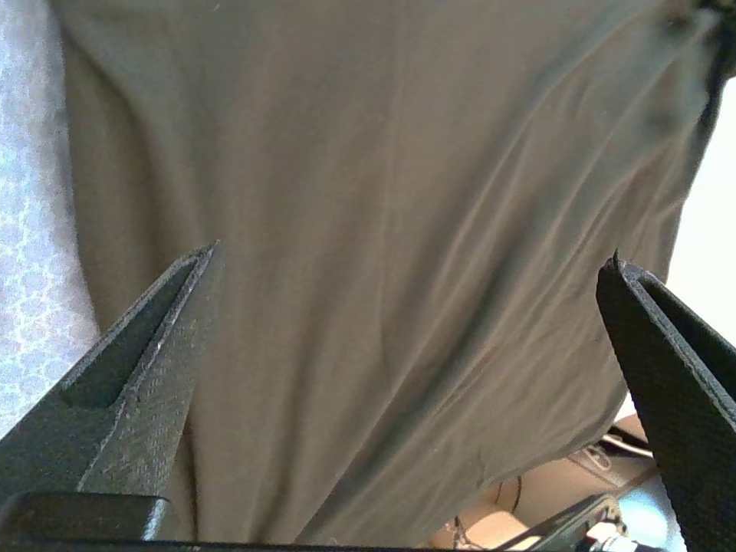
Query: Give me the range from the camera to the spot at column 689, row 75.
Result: 352 millimetres, roughly.
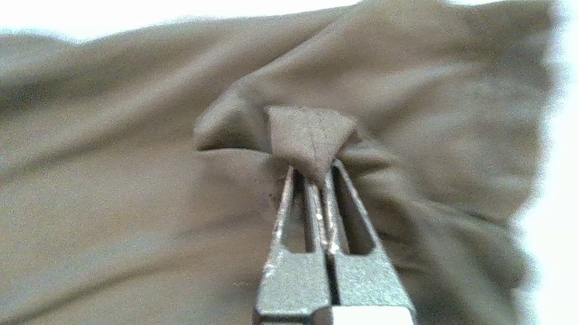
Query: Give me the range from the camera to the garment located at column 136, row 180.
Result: 198 millimetres, roughly.
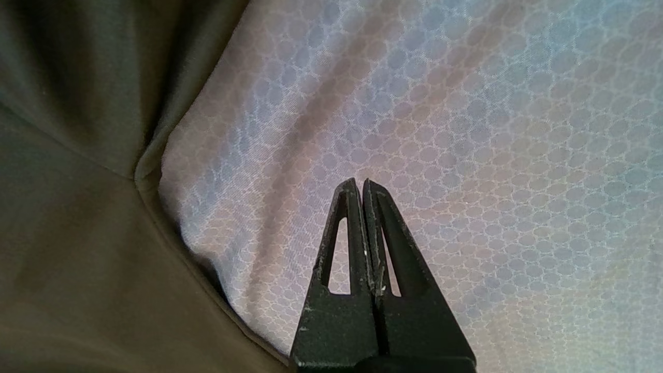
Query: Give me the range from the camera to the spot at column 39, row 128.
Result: 140 millimetres, roughly.
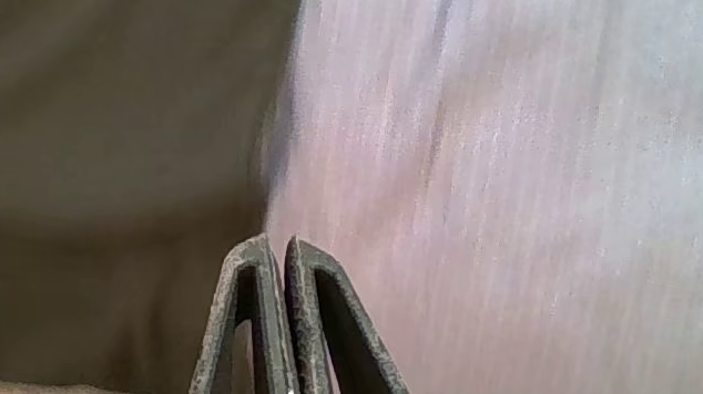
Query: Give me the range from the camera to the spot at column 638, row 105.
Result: 315 millimetres, roughly.
